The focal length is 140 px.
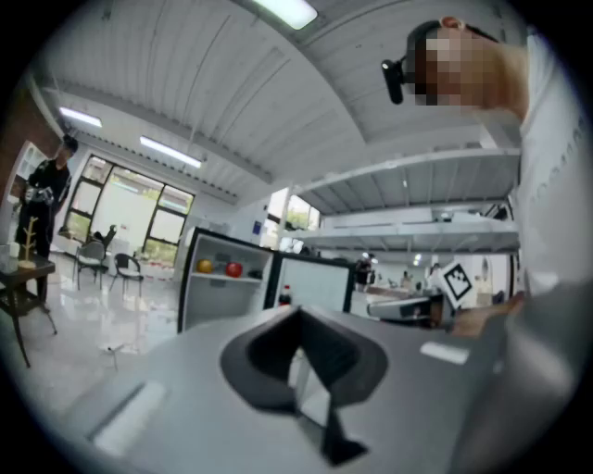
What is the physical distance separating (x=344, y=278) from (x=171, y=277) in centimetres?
377.9

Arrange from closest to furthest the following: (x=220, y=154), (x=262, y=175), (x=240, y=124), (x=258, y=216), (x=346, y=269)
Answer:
(x=346, y=269) < (x=240, y=124) < (x=220, y=154) < (x=262, y=175) < (x=258, y=216)

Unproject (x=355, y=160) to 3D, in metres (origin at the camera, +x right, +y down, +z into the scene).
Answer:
(0.834, -1.113, 1.795)

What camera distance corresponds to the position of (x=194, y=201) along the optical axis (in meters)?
3.280

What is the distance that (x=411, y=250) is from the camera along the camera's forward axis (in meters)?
0.914

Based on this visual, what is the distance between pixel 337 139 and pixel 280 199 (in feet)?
11.845

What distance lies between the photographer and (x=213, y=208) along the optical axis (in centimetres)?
368.7

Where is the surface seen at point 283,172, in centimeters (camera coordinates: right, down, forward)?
(-27.3, -128.9, 262.8)

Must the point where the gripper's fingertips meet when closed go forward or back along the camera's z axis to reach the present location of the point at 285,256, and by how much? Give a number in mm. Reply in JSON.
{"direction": "forward", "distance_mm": 590}

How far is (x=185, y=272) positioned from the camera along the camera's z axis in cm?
43.2

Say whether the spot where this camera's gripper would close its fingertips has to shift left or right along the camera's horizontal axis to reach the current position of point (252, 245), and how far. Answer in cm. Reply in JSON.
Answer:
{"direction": "left", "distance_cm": 22.3}

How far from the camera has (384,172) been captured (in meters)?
0.803

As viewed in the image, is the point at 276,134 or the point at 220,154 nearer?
the point at 276,134

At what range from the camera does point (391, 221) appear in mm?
1155

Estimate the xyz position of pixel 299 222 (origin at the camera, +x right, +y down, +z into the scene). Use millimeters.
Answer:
(74, -529, 5026)

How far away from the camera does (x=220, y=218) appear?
3.828 meters

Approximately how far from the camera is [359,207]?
1367 millimetres

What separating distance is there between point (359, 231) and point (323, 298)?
419 millimetres

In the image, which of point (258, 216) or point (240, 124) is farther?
point (258, 216)

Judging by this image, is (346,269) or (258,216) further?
(258,216)

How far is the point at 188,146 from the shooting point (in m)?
1.747

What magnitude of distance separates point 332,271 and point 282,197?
4673mm

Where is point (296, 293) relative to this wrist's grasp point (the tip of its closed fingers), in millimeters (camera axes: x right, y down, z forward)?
(-16, 222, 550)

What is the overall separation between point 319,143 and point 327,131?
0.232 metres

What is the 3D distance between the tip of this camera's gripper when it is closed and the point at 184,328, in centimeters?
61.1

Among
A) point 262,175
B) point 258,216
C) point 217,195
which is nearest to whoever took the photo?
point 262,175

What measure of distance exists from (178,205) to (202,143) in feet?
7.218
